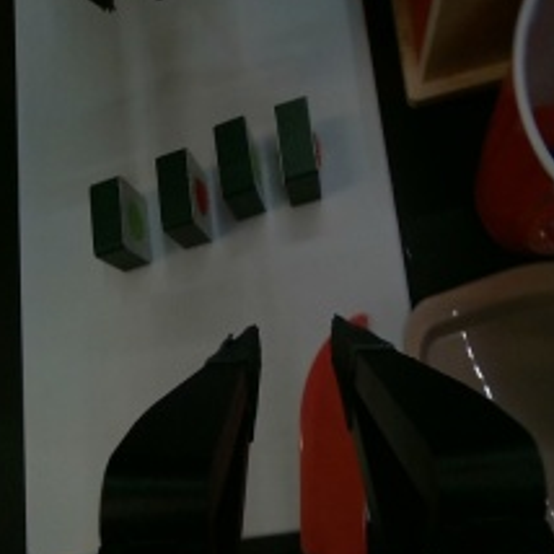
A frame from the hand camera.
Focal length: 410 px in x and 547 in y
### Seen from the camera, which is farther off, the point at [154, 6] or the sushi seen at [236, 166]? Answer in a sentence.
The point at [154, 6] is further away.

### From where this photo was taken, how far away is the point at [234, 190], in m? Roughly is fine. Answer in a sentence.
It's roughly 0.24 m from the lens.

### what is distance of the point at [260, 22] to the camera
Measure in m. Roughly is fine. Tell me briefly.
Roughly 0.29 m.

